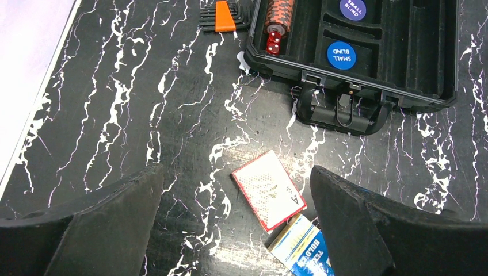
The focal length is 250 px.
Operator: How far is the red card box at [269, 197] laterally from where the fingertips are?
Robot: 4.2 centimeters to the right.
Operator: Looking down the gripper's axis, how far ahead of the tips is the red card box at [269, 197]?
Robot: 7.1 centimeters.
